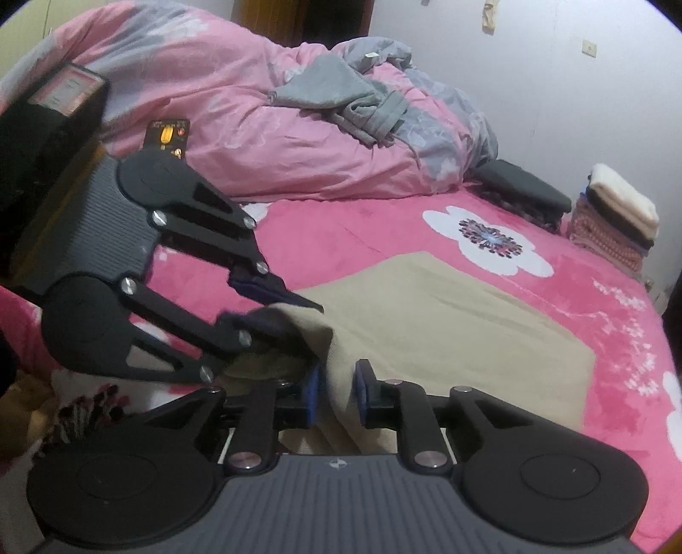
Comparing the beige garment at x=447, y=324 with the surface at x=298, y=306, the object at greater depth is the beige garment at x=447, y=324.
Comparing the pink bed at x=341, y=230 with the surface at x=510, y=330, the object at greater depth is the pink bed at x=341, y=230.
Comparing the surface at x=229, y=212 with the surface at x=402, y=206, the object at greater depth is the surface at x=402, y=206.
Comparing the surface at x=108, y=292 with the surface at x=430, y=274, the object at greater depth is the surface at x=430, y=274.
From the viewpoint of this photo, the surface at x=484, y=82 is 135.2 centimeters away.
